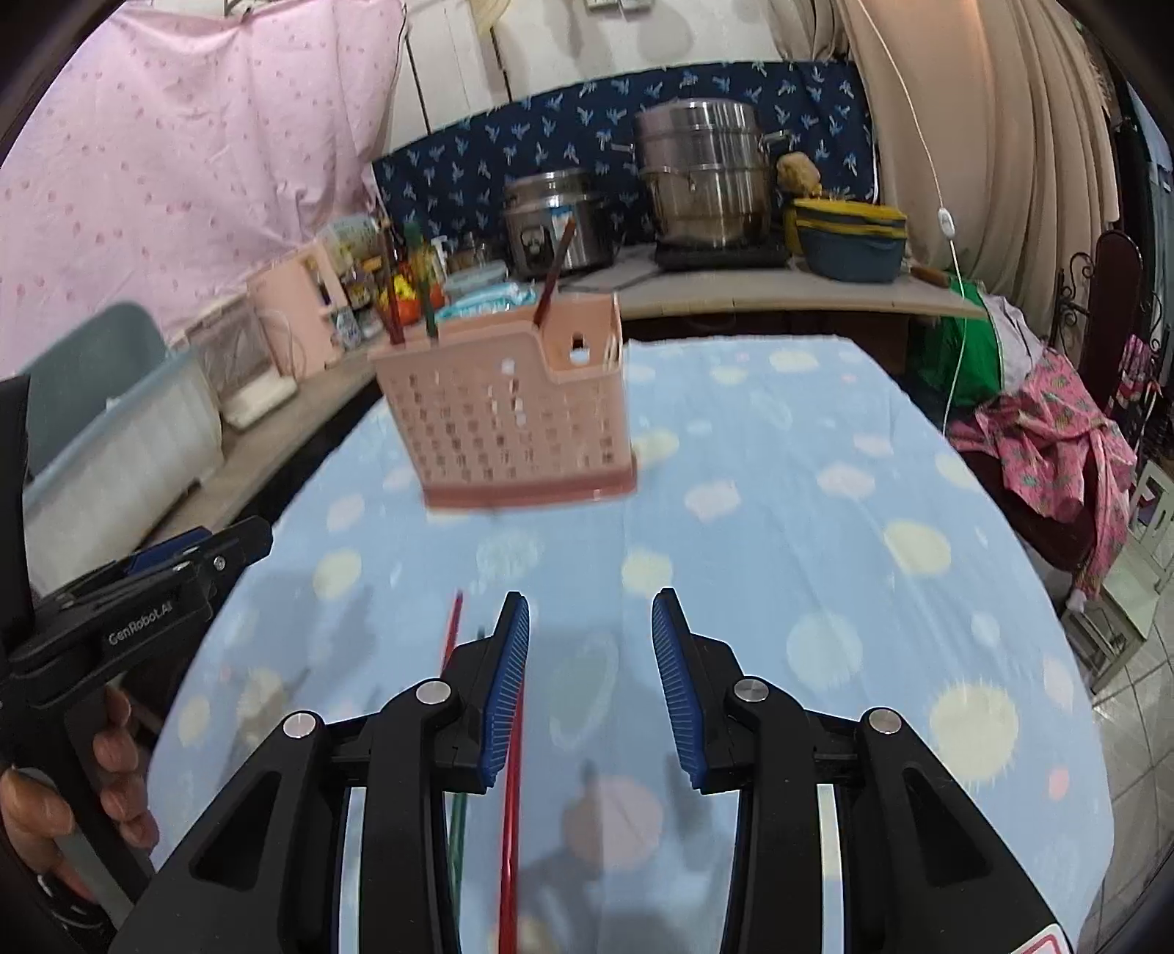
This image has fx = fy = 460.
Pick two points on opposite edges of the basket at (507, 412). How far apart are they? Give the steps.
Physical size ≈ 15.6 cm
Opposite edges: (493, 314), (513, 506)
Size in pixels = √((513 − 493)² + (506 − 314)²) = 193 px
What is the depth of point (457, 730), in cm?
7.0
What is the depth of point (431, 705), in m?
0.071
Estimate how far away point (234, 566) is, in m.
0.143
